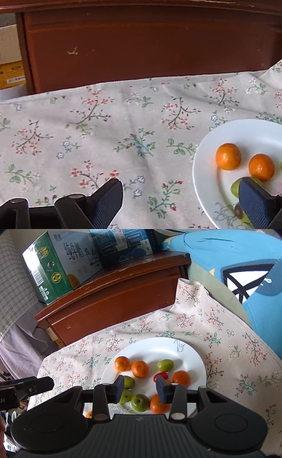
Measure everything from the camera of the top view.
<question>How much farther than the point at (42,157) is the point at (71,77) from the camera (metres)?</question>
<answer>0.068</answer>
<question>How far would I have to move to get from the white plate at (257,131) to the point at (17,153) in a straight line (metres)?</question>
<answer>0.319</answer>
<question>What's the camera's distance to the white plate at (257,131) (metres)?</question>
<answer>0.347</answer>
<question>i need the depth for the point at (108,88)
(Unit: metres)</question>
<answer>0.392</answer>
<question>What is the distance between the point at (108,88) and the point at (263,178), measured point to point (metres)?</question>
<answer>0.246</answer>
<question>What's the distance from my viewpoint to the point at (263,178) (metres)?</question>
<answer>0.280</answer>
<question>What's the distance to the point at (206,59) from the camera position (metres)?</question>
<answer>0.408</answer>
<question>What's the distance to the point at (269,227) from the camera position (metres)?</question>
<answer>0.071</answer>
